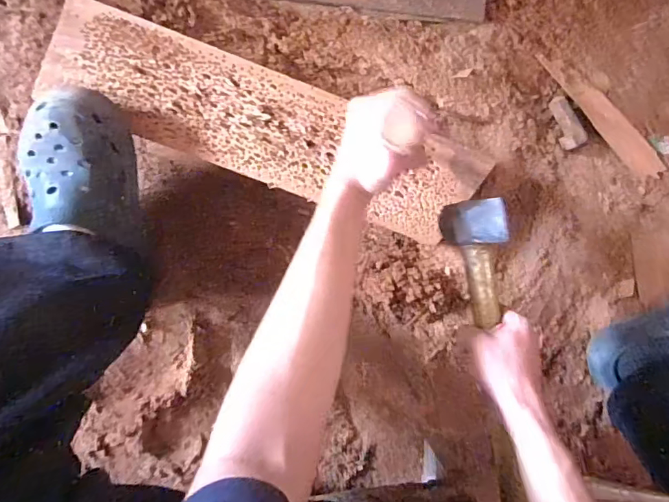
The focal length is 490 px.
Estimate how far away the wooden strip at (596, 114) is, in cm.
68.4
